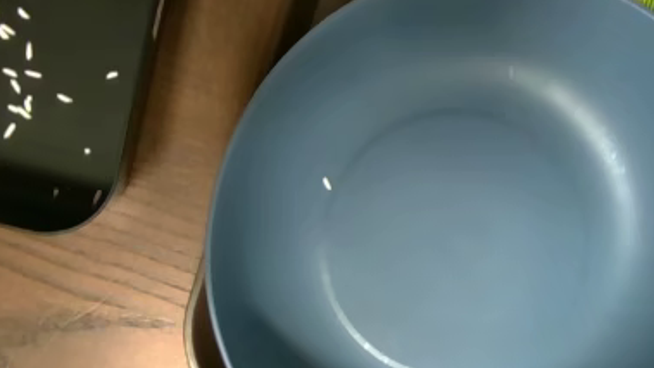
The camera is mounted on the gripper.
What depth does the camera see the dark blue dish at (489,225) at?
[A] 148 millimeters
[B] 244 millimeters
B
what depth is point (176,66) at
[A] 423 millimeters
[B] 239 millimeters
B
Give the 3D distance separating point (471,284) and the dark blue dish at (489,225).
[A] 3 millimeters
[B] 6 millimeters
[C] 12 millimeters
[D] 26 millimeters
D
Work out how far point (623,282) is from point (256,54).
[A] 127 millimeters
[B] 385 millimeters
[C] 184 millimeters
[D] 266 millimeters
C
